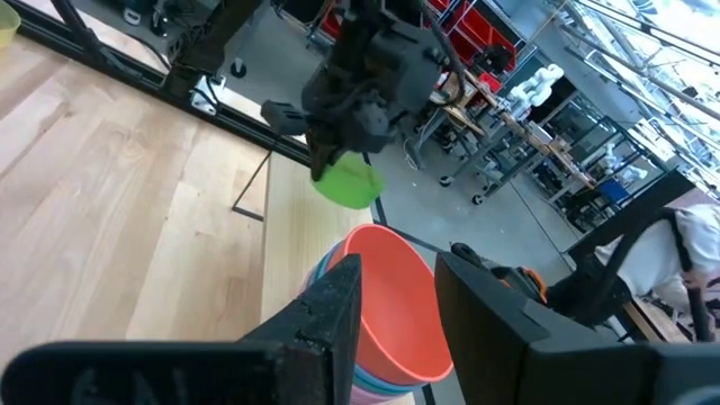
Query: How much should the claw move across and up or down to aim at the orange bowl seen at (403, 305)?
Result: right: 3 cm, down: 16 cm
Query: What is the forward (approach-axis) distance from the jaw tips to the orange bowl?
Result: approximately 21 cm
